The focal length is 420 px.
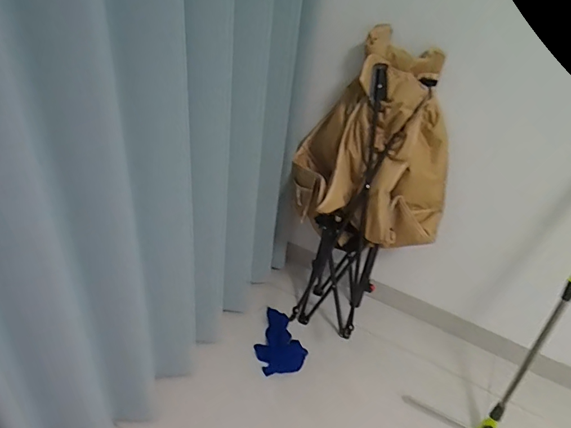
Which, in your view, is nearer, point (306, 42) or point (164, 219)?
point (164, 219)

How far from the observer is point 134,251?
3.501ft

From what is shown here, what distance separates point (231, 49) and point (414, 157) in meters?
0.630

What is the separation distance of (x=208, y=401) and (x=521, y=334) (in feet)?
3.773

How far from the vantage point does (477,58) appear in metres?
1.480

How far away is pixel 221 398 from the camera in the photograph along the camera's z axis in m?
1.329

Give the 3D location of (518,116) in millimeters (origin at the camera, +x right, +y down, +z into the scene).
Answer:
(847, -354, 1511)

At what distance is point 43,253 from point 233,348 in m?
0.704

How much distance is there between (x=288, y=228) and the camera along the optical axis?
1651 mm

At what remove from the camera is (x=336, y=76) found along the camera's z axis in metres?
1.401

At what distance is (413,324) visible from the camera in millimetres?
1537

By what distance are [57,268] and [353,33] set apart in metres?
1.090

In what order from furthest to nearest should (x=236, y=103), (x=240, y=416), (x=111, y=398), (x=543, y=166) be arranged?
(x=543, y=166)
(x=240, y=416)
(x=111, y=398)
(x=236, y=103)

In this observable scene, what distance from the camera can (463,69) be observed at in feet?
4.964

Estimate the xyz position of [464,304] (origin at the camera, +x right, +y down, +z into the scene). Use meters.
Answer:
(0.717, 0.362, 1.667)

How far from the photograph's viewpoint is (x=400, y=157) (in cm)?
123.4

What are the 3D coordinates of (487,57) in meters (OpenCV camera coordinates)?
(0.718, -0.554, 1.477)

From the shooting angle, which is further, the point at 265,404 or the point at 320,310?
the point at 320,310

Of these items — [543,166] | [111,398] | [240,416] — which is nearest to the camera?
[111,398]

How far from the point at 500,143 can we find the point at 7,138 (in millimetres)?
1552

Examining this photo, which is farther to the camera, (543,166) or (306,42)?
(543,166)

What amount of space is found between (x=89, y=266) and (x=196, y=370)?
1.704 feet

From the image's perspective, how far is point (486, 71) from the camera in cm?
150.9
